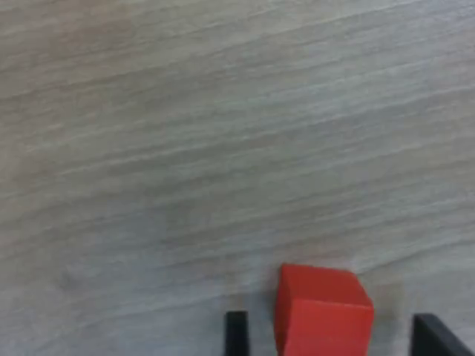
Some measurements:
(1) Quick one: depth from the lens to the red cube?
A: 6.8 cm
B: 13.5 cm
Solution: B: 13.5 cm
